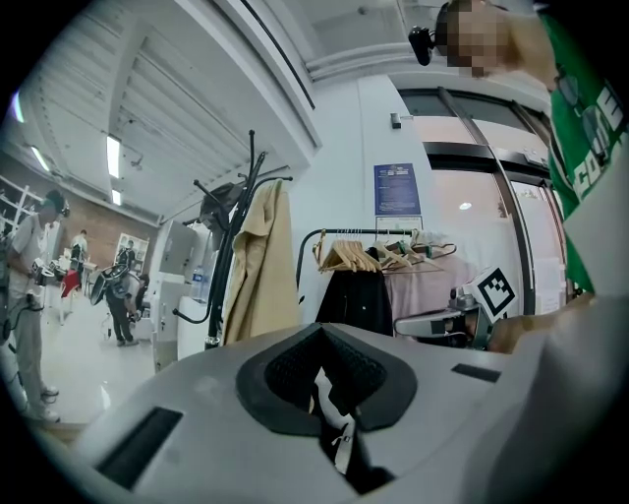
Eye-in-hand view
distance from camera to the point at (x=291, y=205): 130.5 centimeters.
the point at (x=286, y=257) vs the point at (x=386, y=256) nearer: The point at (x=286, y=257).
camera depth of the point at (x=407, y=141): 98.1 centimeters.
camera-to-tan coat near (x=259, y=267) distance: 31.5 centimeters.
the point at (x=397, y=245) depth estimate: 61.4 centimeters.
